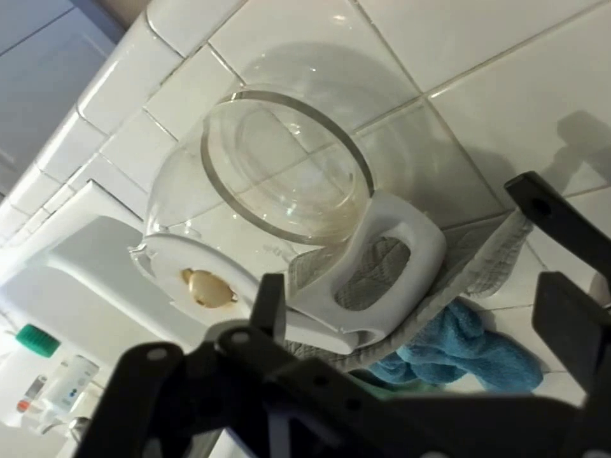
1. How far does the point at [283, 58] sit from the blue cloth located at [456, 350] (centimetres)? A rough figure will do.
30 centimetres
